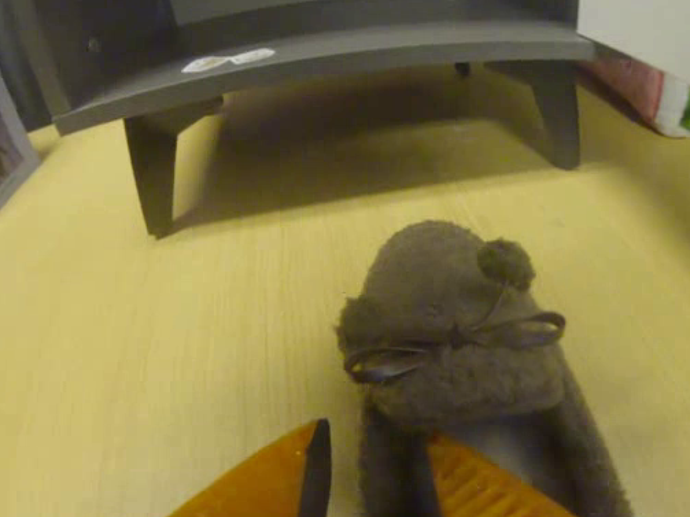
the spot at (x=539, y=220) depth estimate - 27.3 centimetres.
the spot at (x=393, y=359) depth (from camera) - 14.0 centimetres.
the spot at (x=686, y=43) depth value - 14.5 centimetres.
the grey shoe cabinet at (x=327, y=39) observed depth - 24.9 centimetres.
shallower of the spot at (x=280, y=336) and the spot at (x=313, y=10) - The spot at (x=280, y=336).
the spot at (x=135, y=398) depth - 20.8 centimetres.
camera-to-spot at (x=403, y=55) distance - 22.3 centimetres.
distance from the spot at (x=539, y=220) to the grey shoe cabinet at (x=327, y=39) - 19.1 centimetres.
